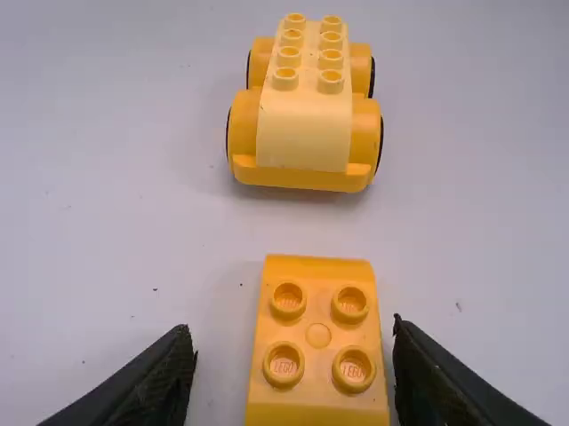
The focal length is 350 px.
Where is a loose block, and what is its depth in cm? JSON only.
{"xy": [318, 382], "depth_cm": 7.9}
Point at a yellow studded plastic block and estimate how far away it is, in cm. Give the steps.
Position in the image: (318, 335)
Opposite edges: (254, 340), (380, 340)
Apparent span = 380 - 254 = 126 px
Physical span ~ 3.1 cm
Depth = focal length * physical span / apparent span = 350 * 3.1 / 126 = 8.6 cm
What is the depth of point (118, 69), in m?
0.20
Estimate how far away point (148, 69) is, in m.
0.20
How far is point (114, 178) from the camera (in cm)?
14.4
